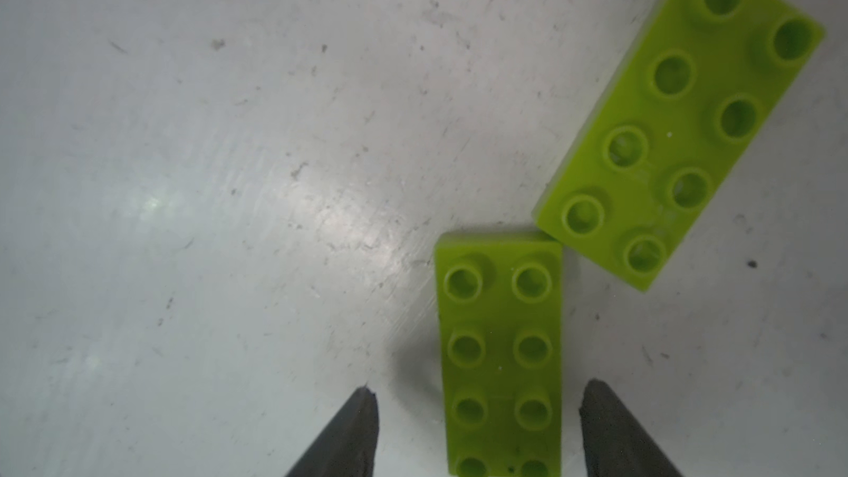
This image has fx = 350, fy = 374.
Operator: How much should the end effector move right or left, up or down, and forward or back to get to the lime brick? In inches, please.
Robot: right 0.4, up 0.6 and back 0.0
